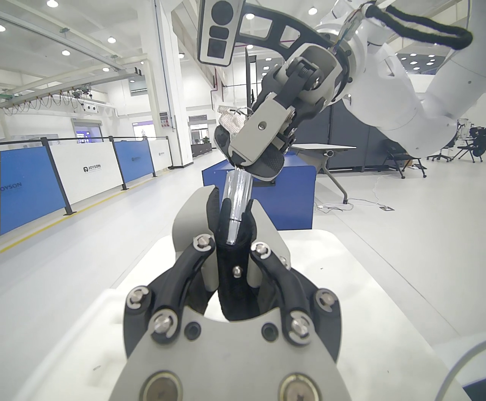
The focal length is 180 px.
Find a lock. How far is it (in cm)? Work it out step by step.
Pixel: (238, 190)
Edge pixels: (228, 244), (241, 169)
Span in the image = √((241 - 228)² + (244 - 169)²) = 76 px
True span ≈ 4.9 cm
Depth = focal length × true span / span in the image = 180 × 4.9 / 76 = 11.6 cm
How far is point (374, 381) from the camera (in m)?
0.215
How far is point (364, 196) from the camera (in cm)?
265.3
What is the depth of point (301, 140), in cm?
405.5
